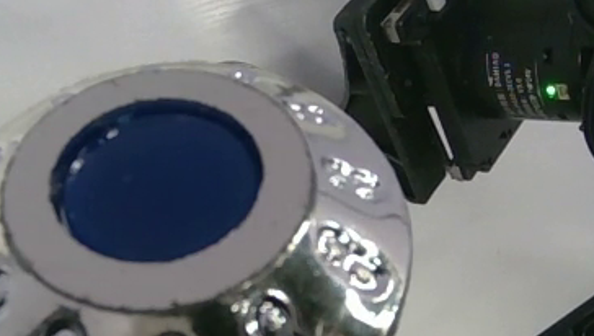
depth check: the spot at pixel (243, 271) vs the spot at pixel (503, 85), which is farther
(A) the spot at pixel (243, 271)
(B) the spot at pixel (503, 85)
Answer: B
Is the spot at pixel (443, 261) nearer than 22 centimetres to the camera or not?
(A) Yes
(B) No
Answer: B
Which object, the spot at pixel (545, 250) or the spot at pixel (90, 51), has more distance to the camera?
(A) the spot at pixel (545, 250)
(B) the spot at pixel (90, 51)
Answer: A
